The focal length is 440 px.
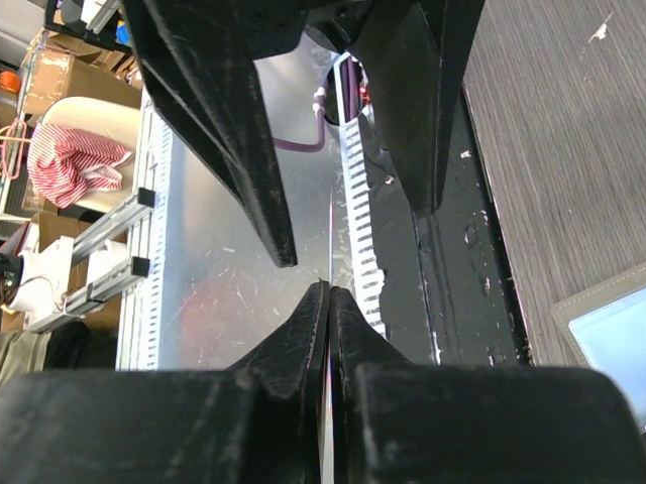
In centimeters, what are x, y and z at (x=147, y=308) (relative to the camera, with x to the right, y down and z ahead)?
(-25.2, 9.5, 63.6)

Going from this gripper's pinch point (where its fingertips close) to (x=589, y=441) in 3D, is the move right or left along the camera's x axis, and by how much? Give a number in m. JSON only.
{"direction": "right", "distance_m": 0.017}

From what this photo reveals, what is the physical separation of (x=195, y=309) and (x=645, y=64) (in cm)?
50.2

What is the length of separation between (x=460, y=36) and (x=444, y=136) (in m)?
0.031

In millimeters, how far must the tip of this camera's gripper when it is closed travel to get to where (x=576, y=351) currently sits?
193

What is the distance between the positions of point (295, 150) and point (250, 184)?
0.365 meters

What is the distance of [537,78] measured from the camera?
1.049ft

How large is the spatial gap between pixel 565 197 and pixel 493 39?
6.06 inches

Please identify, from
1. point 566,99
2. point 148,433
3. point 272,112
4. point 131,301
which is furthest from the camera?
point 131,301

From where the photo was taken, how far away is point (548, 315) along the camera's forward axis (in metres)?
0.278

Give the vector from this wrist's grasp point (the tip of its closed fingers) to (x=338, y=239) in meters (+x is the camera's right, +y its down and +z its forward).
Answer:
(0.013, -0.020, 0.264)

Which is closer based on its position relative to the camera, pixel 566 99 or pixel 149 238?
pixel 566 99

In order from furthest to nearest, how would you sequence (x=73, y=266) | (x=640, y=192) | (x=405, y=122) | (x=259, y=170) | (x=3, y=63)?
(x=3, y=63) → (x=73, y=266) → (x=640, y=192) → (x=405, y=122) → (x=259, y=170)

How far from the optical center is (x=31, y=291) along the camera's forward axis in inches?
31.02

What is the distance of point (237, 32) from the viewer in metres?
0.106

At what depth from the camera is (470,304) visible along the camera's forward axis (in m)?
0.314

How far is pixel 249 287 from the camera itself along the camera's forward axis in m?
0.487

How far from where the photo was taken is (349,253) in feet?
1.313

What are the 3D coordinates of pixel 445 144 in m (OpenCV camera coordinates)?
(0.042, -0.033, 0.147)

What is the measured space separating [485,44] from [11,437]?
1.325ft

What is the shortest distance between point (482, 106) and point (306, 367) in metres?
0.328

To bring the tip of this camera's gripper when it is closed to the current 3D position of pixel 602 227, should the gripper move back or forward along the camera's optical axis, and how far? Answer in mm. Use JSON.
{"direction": "forward", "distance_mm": 118}

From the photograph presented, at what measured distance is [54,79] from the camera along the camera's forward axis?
8.611ft

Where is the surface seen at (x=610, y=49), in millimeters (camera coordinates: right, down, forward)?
(196, -131, 289)

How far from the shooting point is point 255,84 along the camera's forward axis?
114 millimetres

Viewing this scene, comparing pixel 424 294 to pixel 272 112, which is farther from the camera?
pixel 272 112
